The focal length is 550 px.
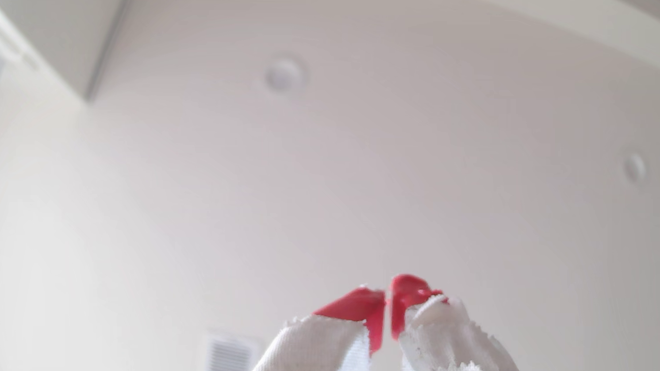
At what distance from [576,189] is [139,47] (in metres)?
1.151

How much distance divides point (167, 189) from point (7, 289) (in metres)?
0.557

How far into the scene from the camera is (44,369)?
1.152 meters

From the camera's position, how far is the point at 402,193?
48.50 inches

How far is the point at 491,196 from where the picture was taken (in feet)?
4.051

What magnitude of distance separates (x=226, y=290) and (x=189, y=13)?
2.253 feet

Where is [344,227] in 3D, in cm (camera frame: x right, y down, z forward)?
(3.2, 9.4, 121.8)

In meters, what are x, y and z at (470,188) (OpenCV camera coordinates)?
(0.323, 0.007, 1.237)

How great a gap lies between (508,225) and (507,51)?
0.439m

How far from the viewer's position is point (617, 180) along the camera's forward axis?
1.248m

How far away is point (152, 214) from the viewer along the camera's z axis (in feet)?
3.981

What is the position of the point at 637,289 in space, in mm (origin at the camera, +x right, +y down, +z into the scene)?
(811, 279, 1209)

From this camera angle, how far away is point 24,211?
120.7 cm

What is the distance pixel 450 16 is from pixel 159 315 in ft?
3.336

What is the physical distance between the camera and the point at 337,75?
1.266m

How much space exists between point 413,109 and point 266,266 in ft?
1.618

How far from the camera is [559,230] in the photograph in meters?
1.227

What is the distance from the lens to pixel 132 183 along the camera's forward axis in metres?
1.222
